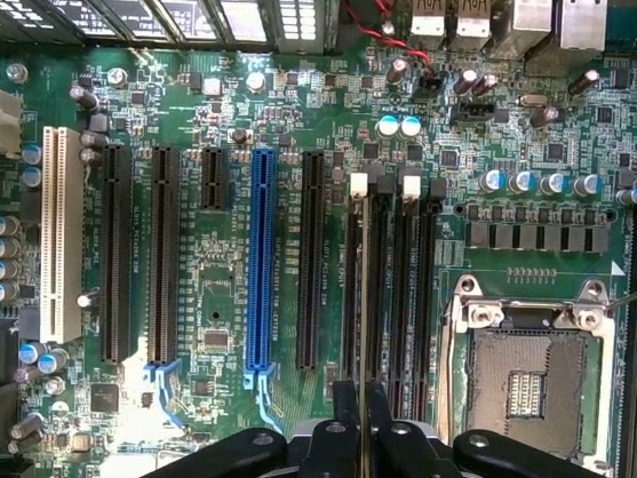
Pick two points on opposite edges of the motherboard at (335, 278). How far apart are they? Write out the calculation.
Physical span ≈ 26.4 cm
Edge pixels: (16, 283), (629, 275)
Span in the image = √((629 − 16)² + (283 − 275)²) = 613 px
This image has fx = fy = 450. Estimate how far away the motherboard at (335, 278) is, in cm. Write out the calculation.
Distance = focal length × physical span / span in the image = 450 × 26.4 / 613 = 19.4 cm
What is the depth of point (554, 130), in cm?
19.2
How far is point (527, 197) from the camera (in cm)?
19.2
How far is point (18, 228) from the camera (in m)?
0.188
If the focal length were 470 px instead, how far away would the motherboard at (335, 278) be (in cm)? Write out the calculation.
Distance = focal length × physical span / span in the image = 470 × 26.4 / 613 = 20.2 cm
